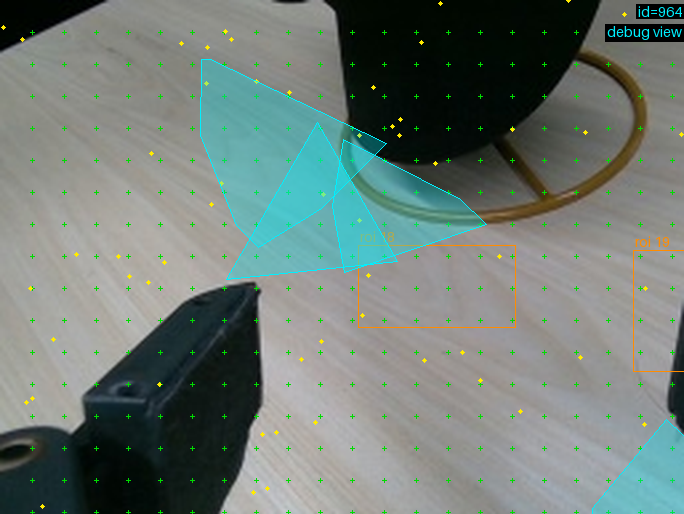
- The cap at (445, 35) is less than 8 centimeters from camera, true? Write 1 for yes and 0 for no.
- 0
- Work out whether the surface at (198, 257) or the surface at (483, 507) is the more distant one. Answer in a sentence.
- The surface at (198, 257), it's more distant.
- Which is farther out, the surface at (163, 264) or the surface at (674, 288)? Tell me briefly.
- Farther: the surface at (163, 264)
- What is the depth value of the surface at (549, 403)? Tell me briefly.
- About 19 centimeters from the camera.
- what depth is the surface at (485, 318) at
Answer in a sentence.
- Its depth is about 22 centimeters.
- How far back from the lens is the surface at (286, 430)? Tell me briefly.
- Looks like 21 centimeters.
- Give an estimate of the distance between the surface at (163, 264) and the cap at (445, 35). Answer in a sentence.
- They're about 17 centimeters apart.
